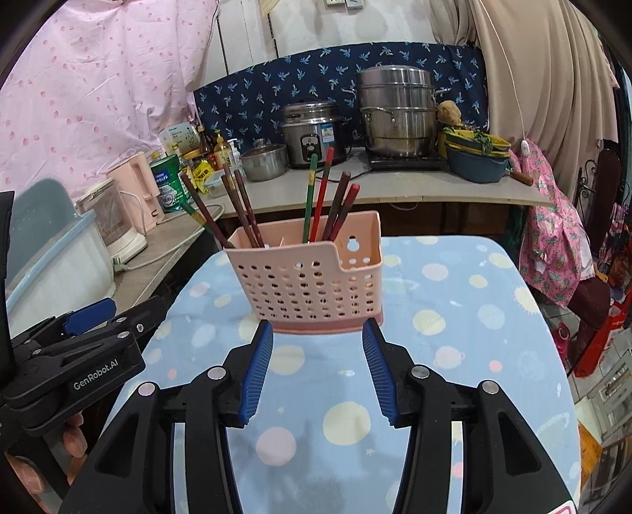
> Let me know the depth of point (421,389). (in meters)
approximately 0.067 meters
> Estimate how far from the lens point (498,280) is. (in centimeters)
approximately 34.1 centimeters
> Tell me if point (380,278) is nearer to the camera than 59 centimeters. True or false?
true
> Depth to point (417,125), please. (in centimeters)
approximately 65.1 centimeters
